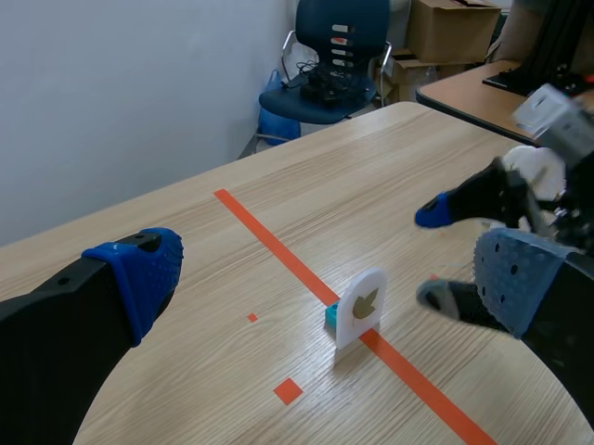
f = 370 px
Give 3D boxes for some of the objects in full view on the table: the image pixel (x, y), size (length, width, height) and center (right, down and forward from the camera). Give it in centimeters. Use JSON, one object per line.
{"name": "white rounded plastic sign", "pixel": [360, 308], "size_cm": [5.6, 1.5, 8.3], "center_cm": [6.1, 8.6, 34.9]}

